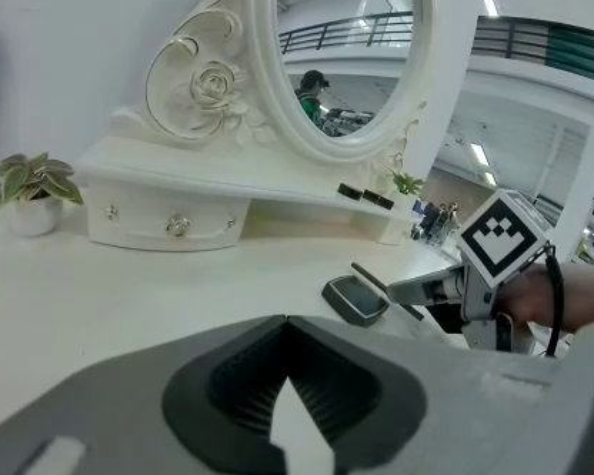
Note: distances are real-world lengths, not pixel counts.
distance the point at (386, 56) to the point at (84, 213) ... 3949 mm
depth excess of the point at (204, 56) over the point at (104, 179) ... 64 mm
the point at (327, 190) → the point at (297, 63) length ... 4861 mm
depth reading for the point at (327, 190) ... 400 mm
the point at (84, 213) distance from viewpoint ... 162 mm
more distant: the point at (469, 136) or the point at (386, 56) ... the point at (469, 136)
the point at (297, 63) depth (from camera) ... 3693 mm
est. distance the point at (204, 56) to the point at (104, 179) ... 205 mm
